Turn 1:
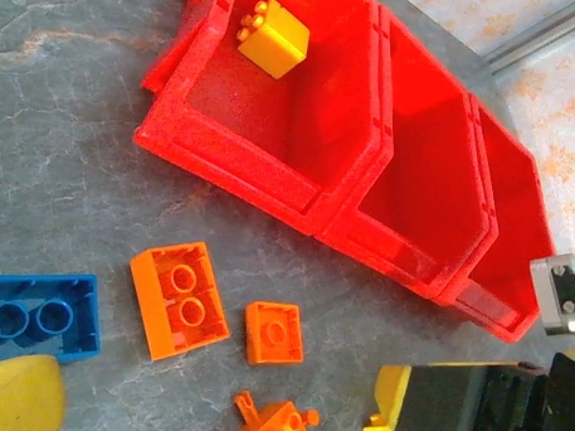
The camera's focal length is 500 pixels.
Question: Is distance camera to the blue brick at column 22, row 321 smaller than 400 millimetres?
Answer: yes

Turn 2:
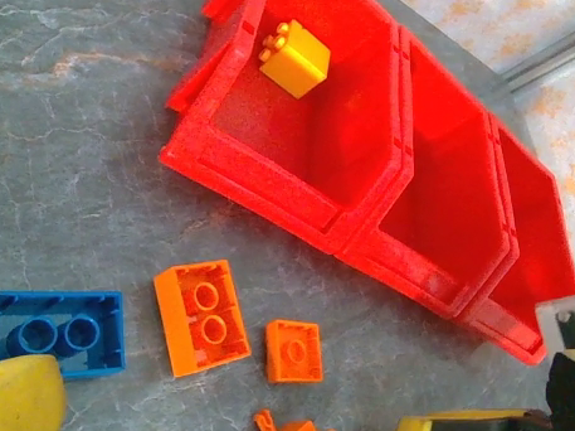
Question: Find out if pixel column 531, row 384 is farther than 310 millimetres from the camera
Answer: yes

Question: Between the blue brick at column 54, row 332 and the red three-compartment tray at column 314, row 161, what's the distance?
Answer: roughly 208 millimetres

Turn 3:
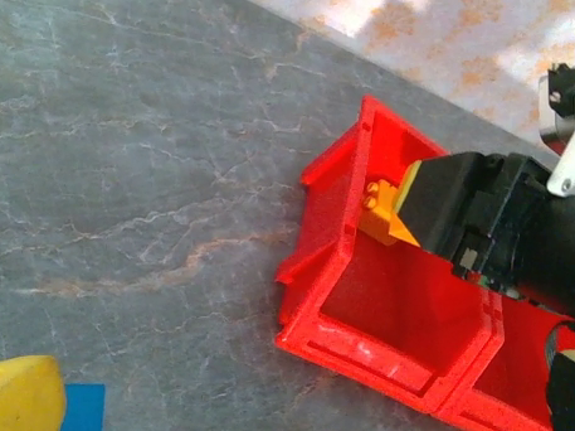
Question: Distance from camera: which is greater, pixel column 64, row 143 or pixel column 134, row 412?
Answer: Pixel column 64, row 143 is further away.

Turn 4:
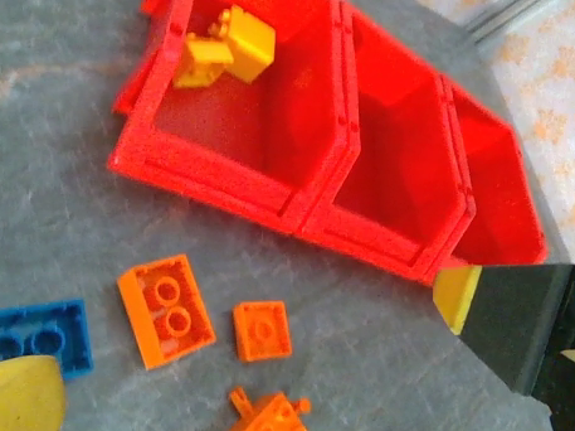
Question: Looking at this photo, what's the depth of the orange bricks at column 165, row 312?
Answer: I'd estimate 254 millimetres.

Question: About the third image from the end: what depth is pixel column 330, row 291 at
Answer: 326 millimetres.

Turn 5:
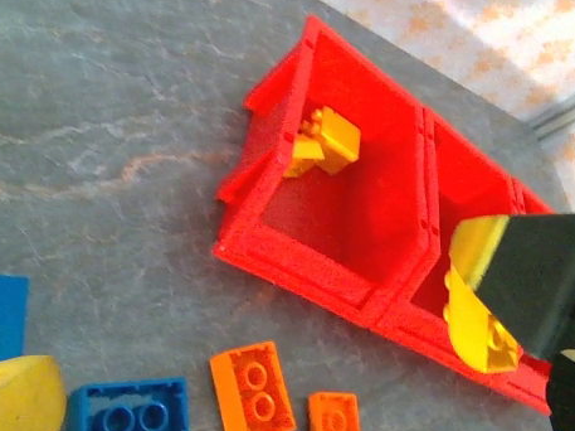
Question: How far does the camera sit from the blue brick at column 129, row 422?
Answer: The camera is 221 millimetres from the blue brick at column 129, row 422.

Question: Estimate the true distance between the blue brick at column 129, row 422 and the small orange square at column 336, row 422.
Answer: Somewhere around 134 millimetres.

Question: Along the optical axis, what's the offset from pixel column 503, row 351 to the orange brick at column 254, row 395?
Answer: by 40 millimetres

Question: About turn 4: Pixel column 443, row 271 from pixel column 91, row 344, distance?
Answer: Estimated: 178 millimetres.

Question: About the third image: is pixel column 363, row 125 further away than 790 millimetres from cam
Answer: no

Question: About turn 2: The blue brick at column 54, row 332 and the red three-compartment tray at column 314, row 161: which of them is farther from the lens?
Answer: It's the red three-compartment tray.

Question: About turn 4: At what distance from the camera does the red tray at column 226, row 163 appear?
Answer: The depth is 275 millimetres.

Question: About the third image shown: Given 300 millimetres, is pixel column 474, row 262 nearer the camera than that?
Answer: yes

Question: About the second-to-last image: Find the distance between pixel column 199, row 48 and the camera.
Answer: Approximately 311 millimetres.

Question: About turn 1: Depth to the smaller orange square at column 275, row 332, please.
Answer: Roughly 277 millimetres.

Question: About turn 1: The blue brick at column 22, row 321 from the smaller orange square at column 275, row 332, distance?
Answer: Straight line: 133 millimetres.

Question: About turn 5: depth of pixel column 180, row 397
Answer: 238 millimetres or so.

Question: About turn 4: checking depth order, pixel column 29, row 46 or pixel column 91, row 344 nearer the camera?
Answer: Pixel column 91, row 344 is closer.

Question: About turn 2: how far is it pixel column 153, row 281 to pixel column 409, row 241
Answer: Best guess: 228 millimetres.

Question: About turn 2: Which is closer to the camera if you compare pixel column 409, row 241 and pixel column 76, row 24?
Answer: pixel column 76, row 24

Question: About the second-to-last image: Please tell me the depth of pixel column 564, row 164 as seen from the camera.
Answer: 702 millimetres, roughly.

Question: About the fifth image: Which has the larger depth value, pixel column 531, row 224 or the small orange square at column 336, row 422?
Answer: The farther one is the small orange square at column 336, row 422.

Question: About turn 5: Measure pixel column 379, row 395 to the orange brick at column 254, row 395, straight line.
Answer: Somewhere around 115 millimetres.

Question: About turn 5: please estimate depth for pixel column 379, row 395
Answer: 345 millimetres, roughly.

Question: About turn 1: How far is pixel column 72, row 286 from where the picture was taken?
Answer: I'd say 202 millimetres.

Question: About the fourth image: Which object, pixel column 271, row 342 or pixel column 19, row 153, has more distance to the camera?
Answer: Probably pixel column 271, row 342.

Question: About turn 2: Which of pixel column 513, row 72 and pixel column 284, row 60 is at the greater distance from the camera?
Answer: Looks like pixel column 513, row 72.

